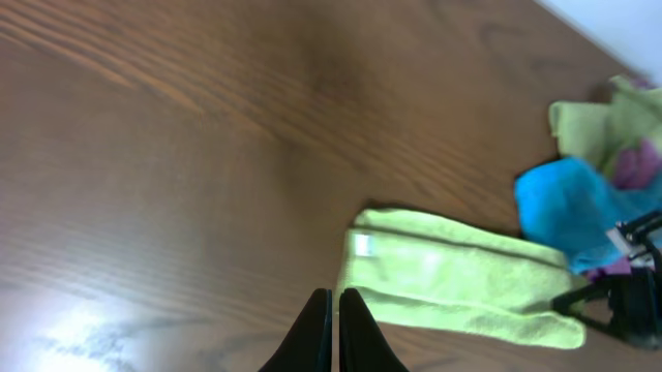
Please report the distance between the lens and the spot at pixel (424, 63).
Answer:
0.416 meters.
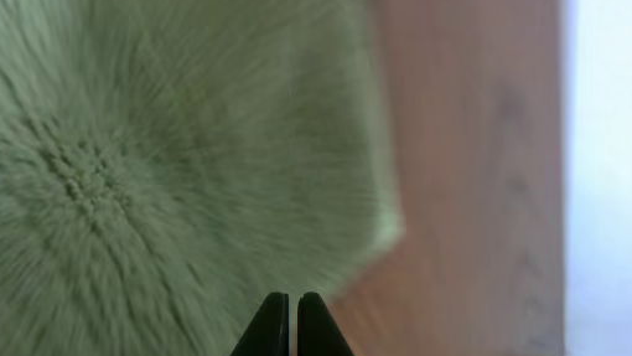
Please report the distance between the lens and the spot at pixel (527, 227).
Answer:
0.401 meters.
